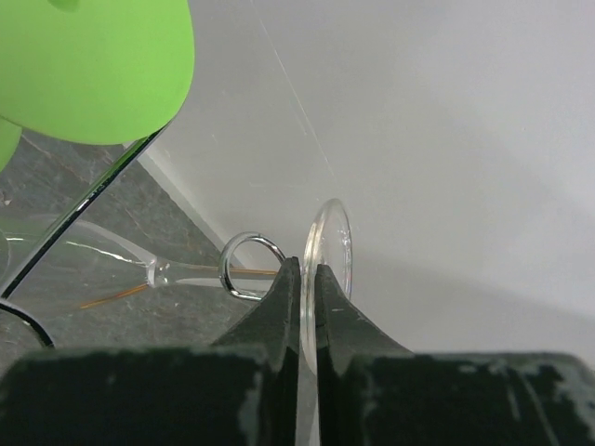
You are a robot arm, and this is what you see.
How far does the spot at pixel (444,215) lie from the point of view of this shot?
0.552 metres

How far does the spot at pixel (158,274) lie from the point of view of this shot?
0.557 metres

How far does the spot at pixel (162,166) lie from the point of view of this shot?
0.578 metres

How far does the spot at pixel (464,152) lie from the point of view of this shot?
0.466 metres

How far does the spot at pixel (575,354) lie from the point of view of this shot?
0.773 metres

